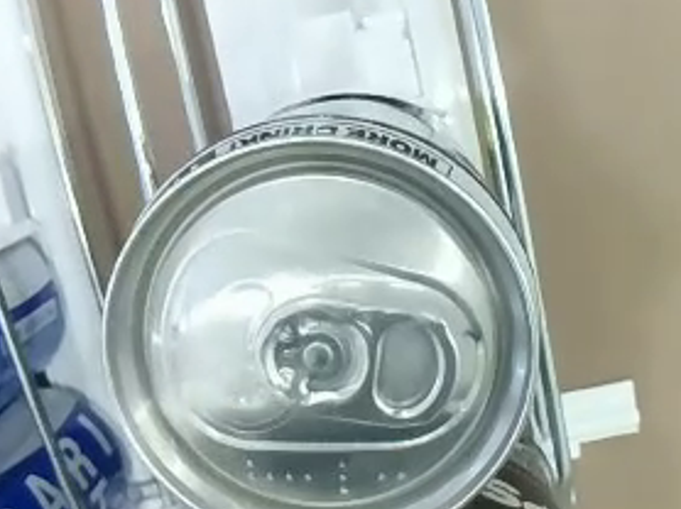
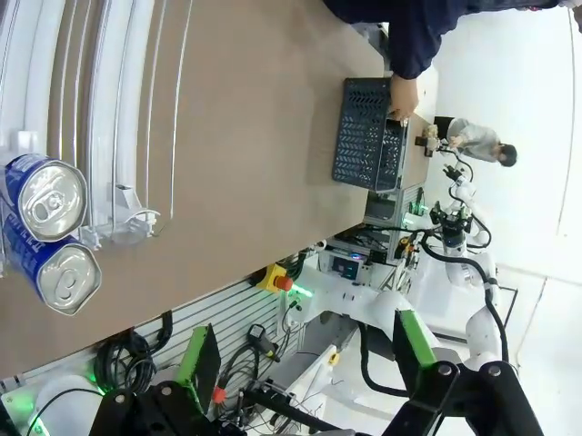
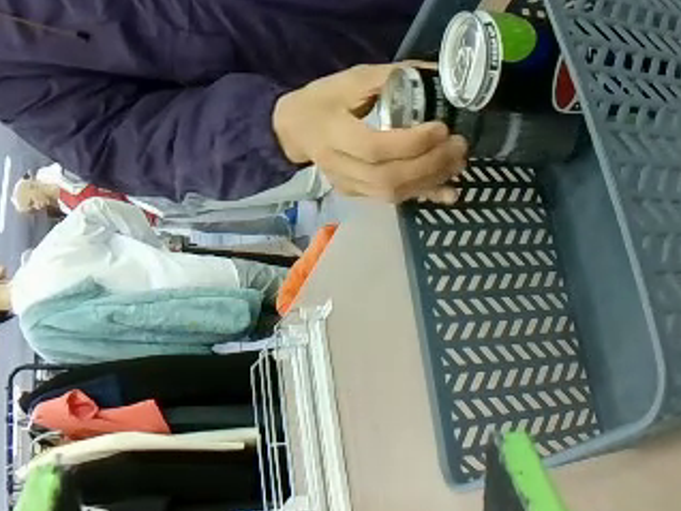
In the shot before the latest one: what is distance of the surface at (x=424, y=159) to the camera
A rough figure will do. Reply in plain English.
It's about 316 cm away.

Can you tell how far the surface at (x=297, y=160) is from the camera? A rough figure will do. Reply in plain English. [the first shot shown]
It's 10 cm away.

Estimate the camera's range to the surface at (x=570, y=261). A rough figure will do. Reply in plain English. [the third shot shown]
58 cm or so.

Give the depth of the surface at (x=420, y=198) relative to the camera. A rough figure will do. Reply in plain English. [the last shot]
53 cm.

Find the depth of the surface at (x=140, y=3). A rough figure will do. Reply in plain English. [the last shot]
The surface at (x=140, y=3) sits about 63 cm away.

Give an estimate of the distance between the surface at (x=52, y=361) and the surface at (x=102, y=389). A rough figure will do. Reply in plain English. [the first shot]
2 cm or so.

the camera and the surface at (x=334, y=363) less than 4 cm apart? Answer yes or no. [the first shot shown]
no

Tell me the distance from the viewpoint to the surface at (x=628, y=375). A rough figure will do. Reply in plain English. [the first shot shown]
Depth: 25 cm.

